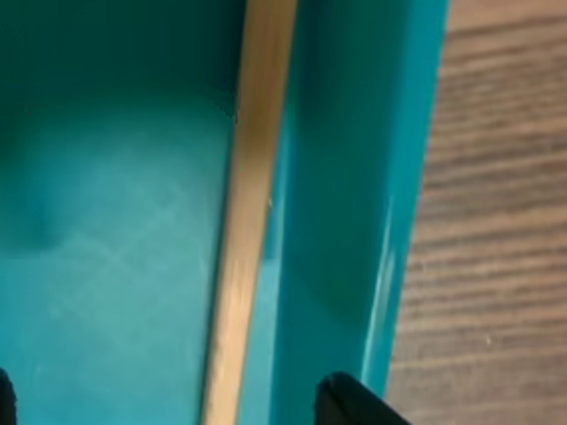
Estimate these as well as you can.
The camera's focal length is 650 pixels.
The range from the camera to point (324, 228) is 11.3 centimetres.
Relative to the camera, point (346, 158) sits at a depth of 10.7 centimetres.
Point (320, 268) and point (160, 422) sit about 4.9 centimetres from each other.
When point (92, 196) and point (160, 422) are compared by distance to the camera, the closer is point (92, 196).
